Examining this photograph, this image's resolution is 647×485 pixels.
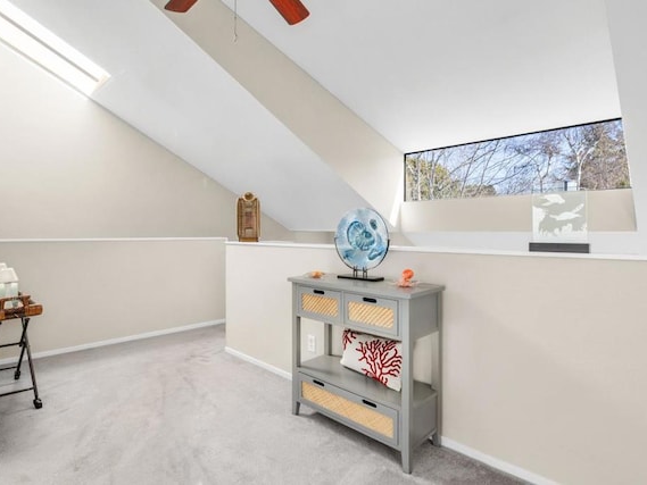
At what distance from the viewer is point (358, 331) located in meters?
2.42

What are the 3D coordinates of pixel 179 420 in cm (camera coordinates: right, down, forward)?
(-89, 110, 242)

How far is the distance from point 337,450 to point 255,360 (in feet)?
4.70

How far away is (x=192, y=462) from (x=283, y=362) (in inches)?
47.2

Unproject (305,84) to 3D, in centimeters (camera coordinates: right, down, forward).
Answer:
(-17, -148, 374)

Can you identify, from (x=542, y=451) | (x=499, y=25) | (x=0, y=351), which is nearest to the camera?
(x=542, y=451)

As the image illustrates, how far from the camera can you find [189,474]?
1903 millimetres

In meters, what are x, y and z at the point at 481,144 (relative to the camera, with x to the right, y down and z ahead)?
(1.73, -1.07, 4.42)

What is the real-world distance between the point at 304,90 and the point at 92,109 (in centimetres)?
276

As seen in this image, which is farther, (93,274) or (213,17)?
(93,274)

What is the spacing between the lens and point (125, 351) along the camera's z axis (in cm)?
379

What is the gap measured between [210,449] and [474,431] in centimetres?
138

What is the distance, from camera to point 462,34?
2900 mm

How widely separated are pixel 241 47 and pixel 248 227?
1.51 metres

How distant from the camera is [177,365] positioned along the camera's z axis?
3.41m

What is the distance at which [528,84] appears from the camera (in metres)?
3.27

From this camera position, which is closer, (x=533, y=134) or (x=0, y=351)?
(x=0, y=351)

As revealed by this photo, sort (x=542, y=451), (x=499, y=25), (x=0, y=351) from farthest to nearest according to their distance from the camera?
(x=0, y=351), (x=499, y=25), (x=542, y=451)

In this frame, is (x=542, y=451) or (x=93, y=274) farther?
(x=93, y=274)

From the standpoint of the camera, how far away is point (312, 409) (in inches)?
101

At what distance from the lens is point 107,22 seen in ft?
10.6

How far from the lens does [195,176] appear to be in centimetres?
556

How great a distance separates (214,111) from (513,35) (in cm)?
269
